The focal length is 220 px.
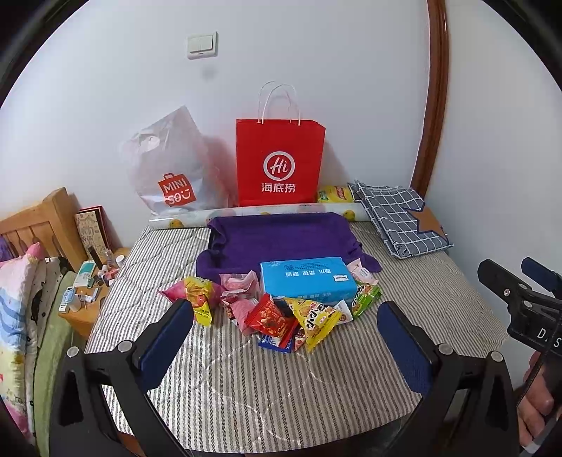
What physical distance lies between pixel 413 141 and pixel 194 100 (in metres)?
0.787

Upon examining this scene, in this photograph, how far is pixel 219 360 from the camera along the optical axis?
27.6 centimetres

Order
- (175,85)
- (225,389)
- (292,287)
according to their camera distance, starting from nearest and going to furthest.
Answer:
(225,389)
(292,287)
(175,85)

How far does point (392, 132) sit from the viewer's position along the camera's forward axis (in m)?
0.645

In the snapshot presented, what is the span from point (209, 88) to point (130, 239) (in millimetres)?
661

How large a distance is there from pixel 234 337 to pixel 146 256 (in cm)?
31.9

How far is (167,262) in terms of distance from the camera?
44.6cm

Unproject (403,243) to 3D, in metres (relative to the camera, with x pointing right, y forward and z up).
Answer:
(0.308, 0.506, -0.011)

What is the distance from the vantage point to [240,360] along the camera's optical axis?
11.04 inches

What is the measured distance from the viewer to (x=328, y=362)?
11.24 inches

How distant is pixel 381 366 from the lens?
0.896ft

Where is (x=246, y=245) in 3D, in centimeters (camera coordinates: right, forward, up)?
(-9.3, 51.0, -1.6)

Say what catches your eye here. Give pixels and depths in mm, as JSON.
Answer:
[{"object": "yellow chip bag", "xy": [335, 194], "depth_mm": 694}, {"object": "red paper bag", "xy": [280, 162], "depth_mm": 555}, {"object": "purple cloth", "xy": [281, 239], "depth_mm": 537}, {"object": "blue box", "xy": [307, 281], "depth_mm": 348}, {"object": "long roll", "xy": [253, 214], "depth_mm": 570}, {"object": "white plastic bag", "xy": [168, 168], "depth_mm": 469}]

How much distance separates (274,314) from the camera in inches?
11.36

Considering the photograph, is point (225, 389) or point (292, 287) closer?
point (225, 389)

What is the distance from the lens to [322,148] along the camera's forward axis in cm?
53.5

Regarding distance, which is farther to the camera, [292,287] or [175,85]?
[175,85]

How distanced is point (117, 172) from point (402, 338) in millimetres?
859
